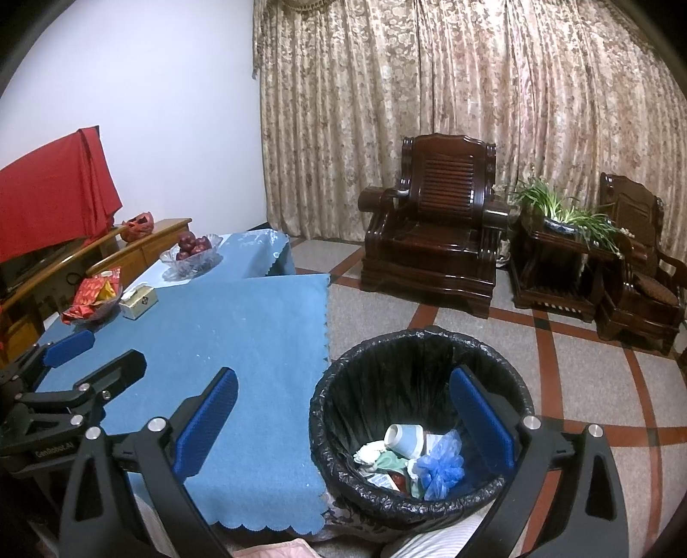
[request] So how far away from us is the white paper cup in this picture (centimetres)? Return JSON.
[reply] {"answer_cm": 46.6}
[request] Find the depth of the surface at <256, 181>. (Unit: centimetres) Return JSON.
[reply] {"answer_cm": 254.2}
